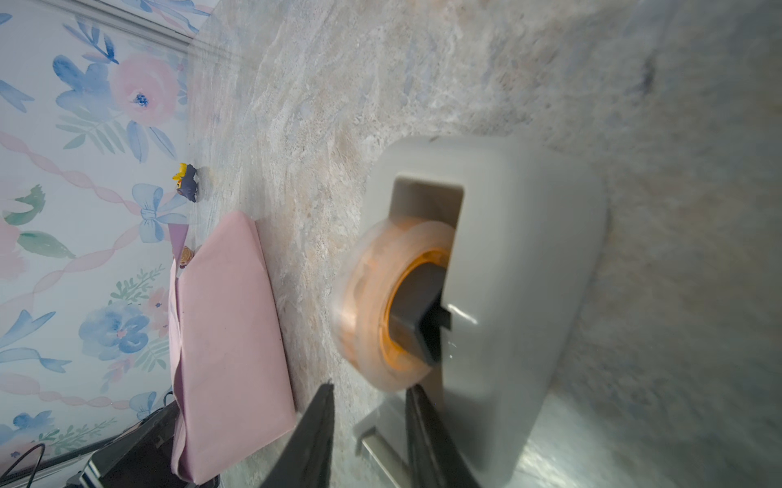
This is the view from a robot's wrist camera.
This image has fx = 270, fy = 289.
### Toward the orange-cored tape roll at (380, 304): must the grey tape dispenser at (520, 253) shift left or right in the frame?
Left.

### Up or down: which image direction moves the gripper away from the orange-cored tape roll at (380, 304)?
Down.

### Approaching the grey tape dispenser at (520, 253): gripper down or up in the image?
Up.

